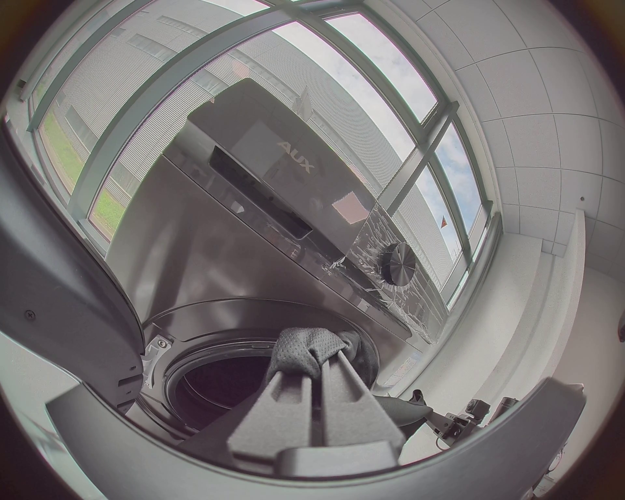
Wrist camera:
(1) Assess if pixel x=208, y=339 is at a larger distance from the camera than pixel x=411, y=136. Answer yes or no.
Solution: No
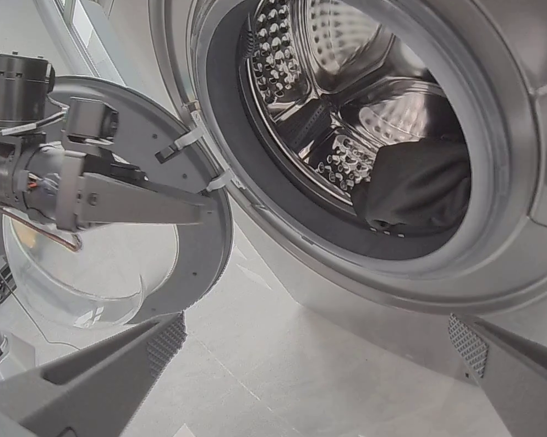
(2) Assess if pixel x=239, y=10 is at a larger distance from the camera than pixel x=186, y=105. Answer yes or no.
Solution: No
